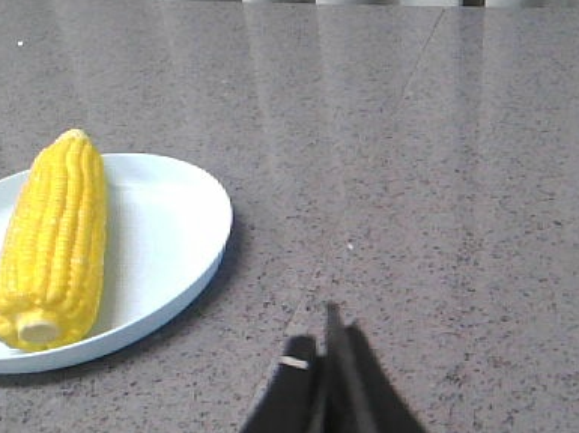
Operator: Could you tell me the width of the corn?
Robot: 0.052 m
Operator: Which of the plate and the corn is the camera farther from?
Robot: the plate
